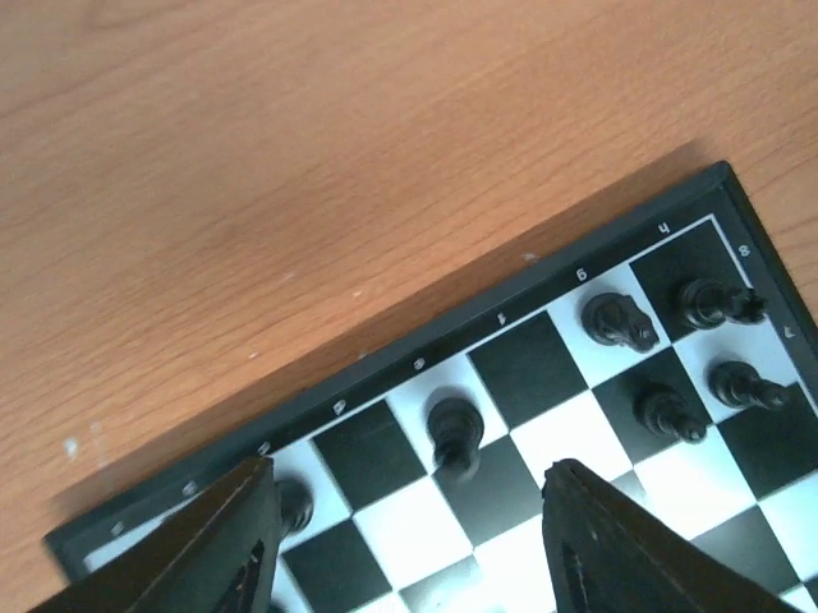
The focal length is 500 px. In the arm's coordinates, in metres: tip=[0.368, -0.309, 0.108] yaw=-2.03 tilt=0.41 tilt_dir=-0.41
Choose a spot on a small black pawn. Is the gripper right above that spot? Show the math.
Small black pawn: pixel (736, 383)
Going straight down, the gripper lands at: (417, 402)
Gap right in the image ≈ 0.104 m
Gap up in the image ≈ 0.008 m
Image right, in the arm's axes = (cos(yaw), sin(yaw)) = (cos(-2.03), sin(-2.03)) = (-0.443, -0.896)
Image up, in the arm's axes = (-sin(yaw), cos(yaw)) = (0.896, -0.443)
Move = gap right × image right + gap up × image up = 0.104 × (-0.443, -0.896) + 0.008 × (0.896, -0.443) = (-0.039, -0.097) m
New position = tip + move = (0.368, -0.309) + (-0.039, -0.097) = (0.329, -0.406) m
Length of the move = √((-0.039)² + (-0.097)²) = 0.105 m
Lined up (within 0.02 m)? 0.105 ≥ 0.02, so no
